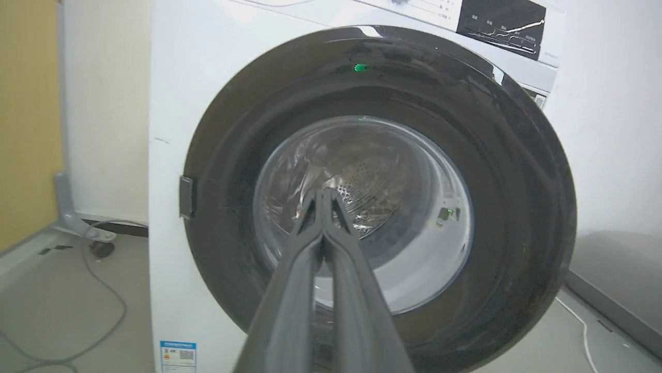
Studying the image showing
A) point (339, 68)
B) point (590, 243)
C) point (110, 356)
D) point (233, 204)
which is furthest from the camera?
point (590, 243)

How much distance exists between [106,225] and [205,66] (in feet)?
3.121

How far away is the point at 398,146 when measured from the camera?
0.435 metres

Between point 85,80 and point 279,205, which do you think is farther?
point 85,80

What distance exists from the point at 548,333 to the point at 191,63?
1376 millimetres

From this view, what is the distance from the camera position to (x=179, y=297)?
448 mm

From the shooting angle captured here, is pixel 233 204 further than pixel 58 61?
No

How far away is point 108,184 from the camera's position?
0.888 meters

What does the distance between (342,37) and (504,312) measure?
41.2 centimetres

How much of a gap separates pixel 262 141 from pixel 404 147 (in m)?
0.235

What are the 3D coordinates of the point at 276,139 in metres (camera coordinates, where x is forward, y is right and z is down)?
(0.374, -0.077, -0.061)

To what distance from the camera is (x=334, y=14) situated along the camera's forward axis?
1.091 ft

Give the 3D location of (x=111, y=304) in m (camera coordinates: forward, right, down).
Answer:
(0.683, -0.609, 0.347)

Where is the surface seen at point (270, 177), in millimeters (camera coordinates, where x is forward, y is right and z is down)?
(417, -96, -5)

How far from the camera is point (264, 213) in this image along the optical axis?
0.441 m

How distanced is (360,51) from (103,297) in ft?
3.050

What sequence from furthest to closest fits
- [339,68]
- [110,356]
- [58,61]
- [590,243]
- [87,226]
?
[590,243] → [87,226] → [58,61] → [110,356] → [339,68]

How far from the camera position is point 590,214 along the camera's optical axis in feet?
3.541

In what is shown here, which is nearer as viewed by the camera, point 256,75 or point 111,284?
point 256,75

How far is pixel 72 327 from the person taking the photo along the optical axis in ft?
1.963

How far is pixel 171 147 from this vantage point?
1.183 ft

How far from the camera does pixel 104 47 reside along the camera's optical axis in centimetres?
74.6

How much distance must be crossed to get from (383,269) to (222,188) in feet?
1.073
